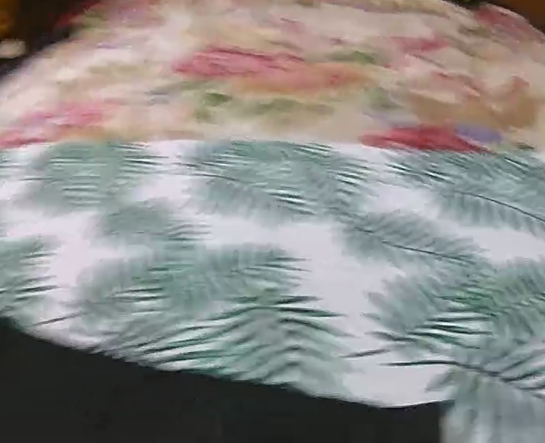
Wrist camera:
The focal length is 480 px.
Estimate the real-world distance between point (214, 434) and point (106, 346). Give it in cm. A rough figure will do. Number only.
11
Does the camera see point (343, 55) from a shorter distance than point (227, 266)? Write 1 for yes and 0 for no.
0
Between point (266, 404) and point (287, 261), which is at greater depth?
point (287, 261)
Between point (214, 434) and point (469, 327), which is at greater depth?
point (469, 327)
Please report the distance between the lens and point (106, 346). Give it in cm. A rough figure will do. Number only.
28
Next, the distance between point (469, 327) and point (343, 55). Give it in cm. A rough figure will do. Number only.
71
What's the distance between point (227, 266) and point (266, 404), in cm? A rough figure will do. Number only.
13
